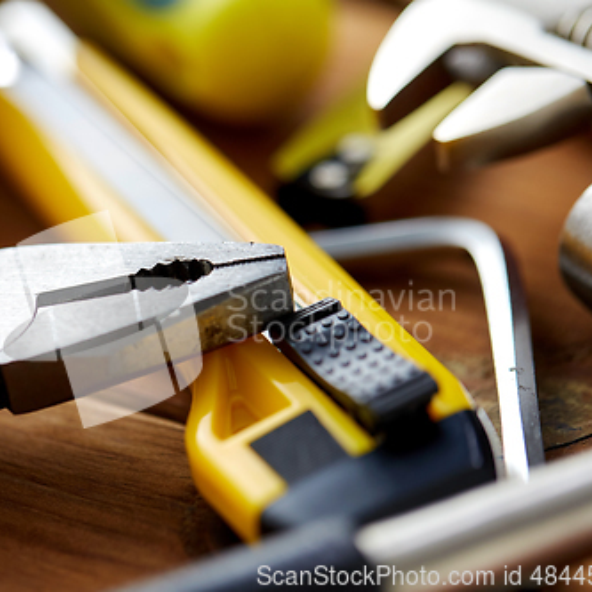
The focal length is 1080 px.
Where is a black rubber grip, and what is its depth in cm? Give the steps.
Location: (354, 365)
Opposite edges: (283, 319), (424, 415)
Span in the image = sqrt((424 - 283)^2 + (415 - 319)^2) = 171 px
Real span: about 2.2 cm
Depth = focal length * real span / span in the image = 1080 * 2.2 / 171 = 13.9 cm
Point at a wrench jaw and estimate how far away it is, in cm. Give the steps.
Location: (514, 116)
Opposite edges: (436, 144), (589, 88)
Span in the image = sqrt((589 - 436)^2 + (144 - 88)^2) = 163 px
Real span: about 2.5 cm
Depth = focal length * real span / span in the image = 1080 * 2.5 / 163 = 16.6 cm
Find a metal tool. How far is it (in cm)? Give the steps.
Location: (495, 310)
Opposite edges: (408, 221), (543, 463)
Span in the image = sqrt((543 - 408)^2 + (463 - 221)^2) = 277 px
Real span: about 4.2 cm
Depth = focal length * real span / span in the image = 1080 * 4.2 / 277 = 16.4 cm
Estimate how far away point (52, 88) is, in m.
0.202
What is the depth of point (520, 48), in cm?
17.3
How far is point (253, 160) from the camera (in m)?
0.213
